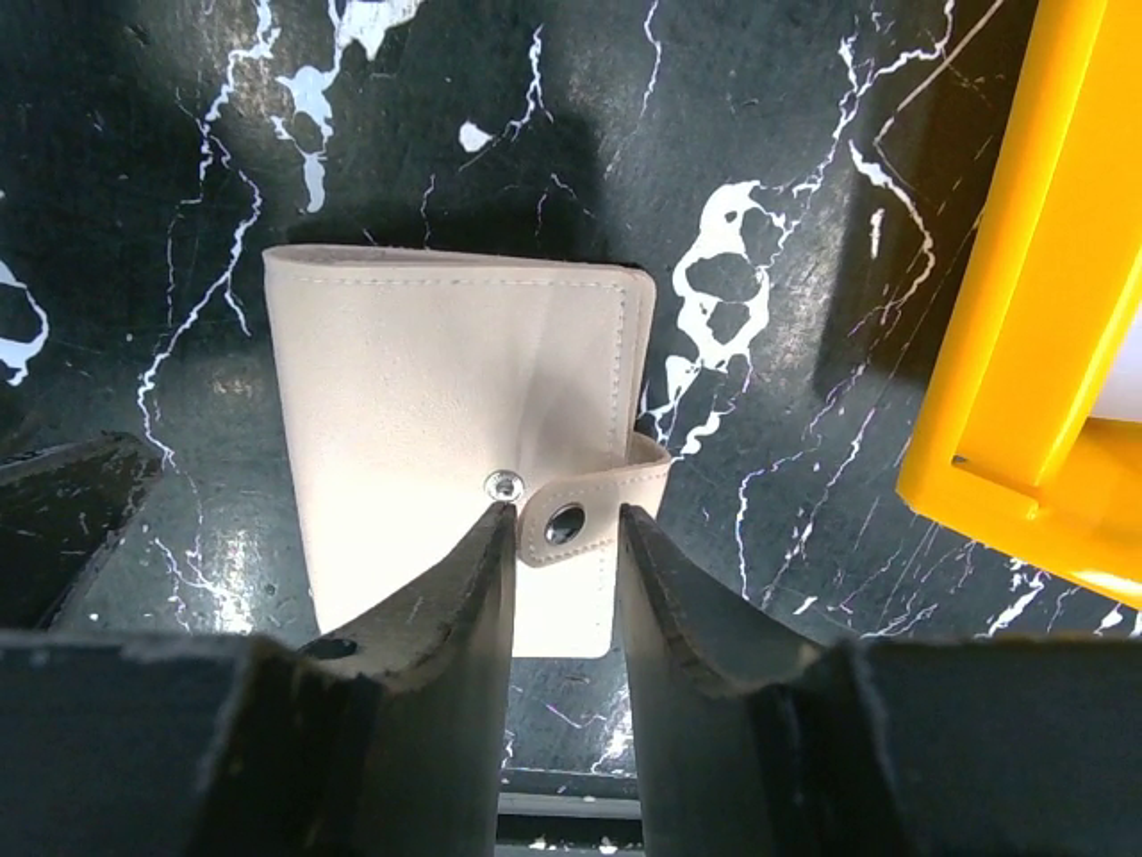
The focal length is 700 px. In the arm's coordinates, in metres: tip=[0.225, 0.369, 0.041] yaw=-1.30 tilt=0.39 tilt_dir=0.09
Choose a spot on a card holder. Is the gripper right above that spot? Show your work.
Card holder: pixel (454, 382)
Going straight down, the gripper lands at: (568, 511)
Gap right in the picture ≈ -0.023 m
Gap up in the picture ≈ 0.028 m
Picture right, in the arm's axes = (cos(yaw), sin(yaw)) = (cos(-1.30), sin(-1.30)) = (0.267, -0.964)
Picture up, in the arm's axes = (-sin(yaw), cos(yaw)) = (0.964, 0.267)
Move = gap right × picture right + gap up × picture up = -0.023 × (0.267, -0.964) + 0.028 × (0.964, 0.267) = (0.021, 0.030) m
New position = tip + move = (0.225, 0.369) + (0.021, 0.030) = (0.246, 0.399) m
Distance to move = √(0.021² + 0.030²) = 0.037 m
Lined up (within 0.02 m)? 0.037 ≥ 0.02, so no
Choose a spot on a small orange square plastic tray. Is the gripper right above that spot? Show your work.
Small orange square plastic tray: pixel (1012, 465)
Going straight down, the gripper lands at: (568, 511)
Gap right in the picture ≈ 0.091 m
Gap up in the picture ≈ 0.014 m
Picture right, in the arm's axes = (cos(yaw), sin(yaw)) = (cos(-1.30), sin(-1.30)) = (0.267, -0.964)
Picture up, in the arm's axes = (-sin(yaw), cos(yaw)) = (0.964, 0.267)
Move = gap right × picture right + gap up × picture up = 0.091 × (0.267, -0.964) + 0.014 × (0.964, 0.267) = (0.038, -0.084) m
New position = tip + move = (0.225, 0.369) + (0.038, -0.084) = (0.263, 0.285) m
Distance to move = √(0.038² + (-0.084)²) = 0.092 m
Lined up (within 0.02 m)? 0.092 ≥ 0.02, so no
